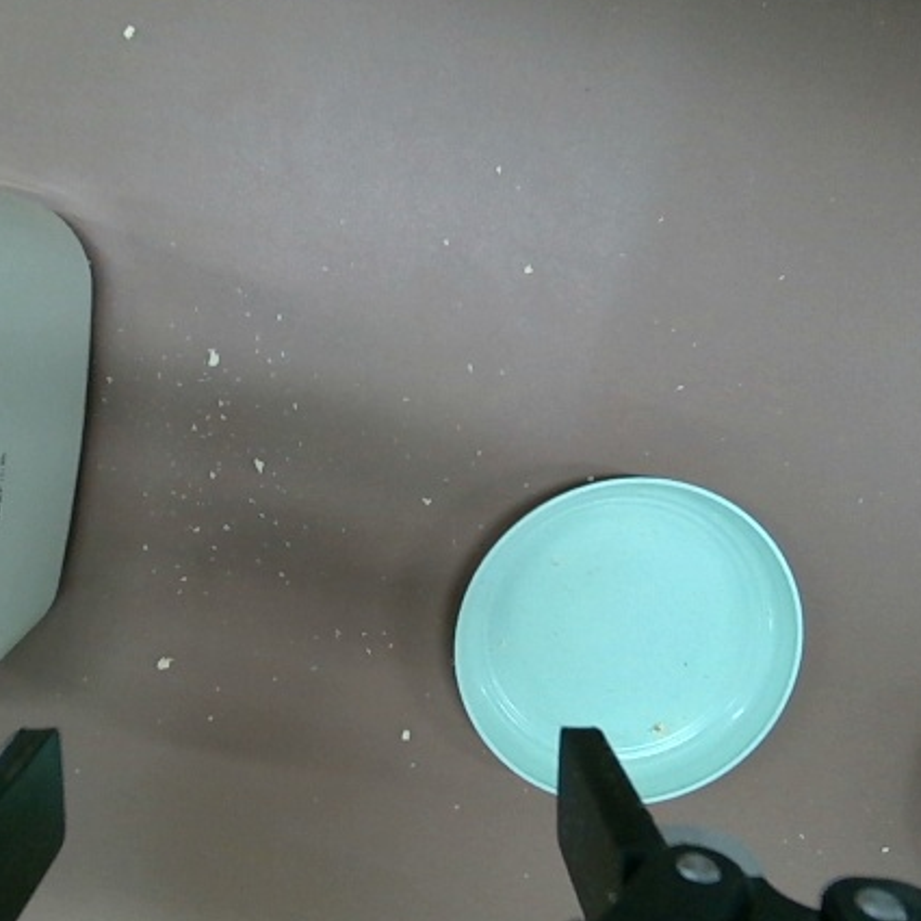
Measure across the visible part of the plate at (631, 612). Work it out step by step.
True size ≈ 20.1 cm
Edge pixels: (457, 618), (799, 655)
Size in the image = √((799 - 457)² + (655 - 618)²) = 344 px
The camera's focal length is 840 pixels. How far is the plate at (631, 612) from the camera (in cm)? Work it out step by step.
Depth = focal length × true size / size in the image = 840 × 20.1 / 344 = 49.1 cm
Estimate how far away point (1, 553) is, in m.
0.377
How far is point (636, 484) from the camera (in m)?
0.468
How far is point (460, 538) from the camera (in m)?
0.489
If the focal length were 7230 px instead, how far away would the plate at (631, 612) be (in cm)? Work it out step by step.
Depth = focal length × true size / size in the image = 7230 × 20.1 / 344 = 422.5 cm
